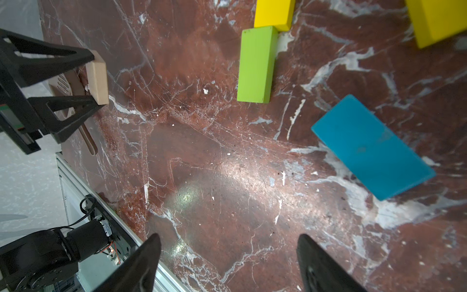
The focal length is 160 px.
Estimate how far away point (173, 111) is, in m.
0.20
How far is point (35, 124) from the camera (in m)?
0.17
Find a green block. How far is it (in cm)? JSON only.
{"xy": [258, 39], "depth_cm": 12.4}
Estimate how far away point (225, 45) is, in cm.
15.1
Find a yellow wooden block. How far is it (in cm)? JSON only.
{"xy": [274, 11], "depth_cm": 11.4}
